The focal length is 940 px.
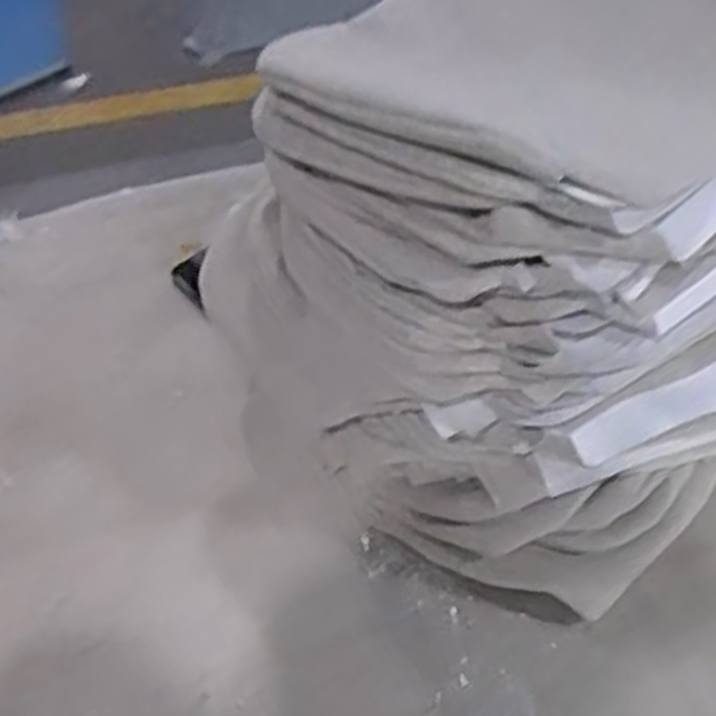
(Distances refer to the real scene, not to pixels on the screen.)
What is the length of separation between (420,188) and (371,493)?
270 millimetres

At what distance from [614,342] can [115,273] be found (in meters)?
0.535

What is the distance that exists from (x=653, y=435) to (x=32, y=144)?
7.470 feet

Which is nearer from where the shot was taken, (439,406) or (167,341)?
(439,406)

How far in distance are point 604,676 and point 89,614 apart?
1.238 ft

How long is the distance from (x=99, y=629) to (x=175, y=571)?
68 millimetres

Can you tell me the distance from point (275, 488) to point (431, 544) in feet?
0.481

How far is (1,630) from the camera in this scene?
68.8 cm

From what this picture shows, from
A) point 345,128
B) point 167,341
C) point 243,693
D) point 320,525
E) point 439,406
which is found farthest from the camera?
point 167,341

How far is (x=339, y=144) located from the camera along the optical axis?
52.5cm

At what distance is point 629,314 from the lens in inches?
22.82

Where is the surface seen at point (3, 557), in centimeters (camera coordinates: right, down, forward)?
(-27.5, 15.5, 72.8)

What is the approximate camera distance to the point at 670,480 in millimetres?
702

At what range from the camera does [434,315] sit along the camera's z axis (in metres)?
0.575

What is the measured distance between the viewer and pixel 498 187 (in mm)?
499

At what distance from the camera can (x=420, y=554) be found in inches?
27.96

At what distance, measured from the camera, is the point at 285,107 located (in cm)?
55.4

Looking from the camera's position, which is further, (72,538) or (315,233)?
(72,538)

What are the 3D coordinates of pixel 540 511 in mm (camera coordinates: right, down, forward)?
(126, 107, 643)

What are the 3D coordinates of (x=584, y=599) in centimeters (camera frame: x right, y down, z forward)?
(16.6, 17.6, 67.3)

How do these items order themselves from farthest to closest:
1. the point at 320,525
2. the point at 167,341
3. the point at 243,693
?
the point at 167,341
the point at 320,525
the point at 243,693

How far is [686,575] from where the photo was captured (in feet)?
2.318
